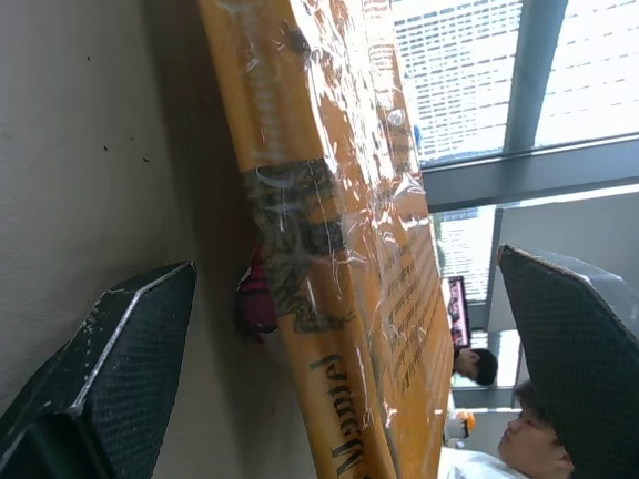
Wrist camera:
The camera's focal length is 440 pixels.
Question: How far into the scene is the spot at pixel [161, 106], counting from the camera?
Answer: 113 mm

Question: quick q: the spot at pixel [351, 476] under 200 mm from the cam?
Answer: Yes

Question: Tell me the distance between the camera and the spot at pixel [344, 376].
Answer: 86 mm

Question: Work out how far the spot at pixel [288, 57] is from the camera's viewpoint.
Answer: 85 mm

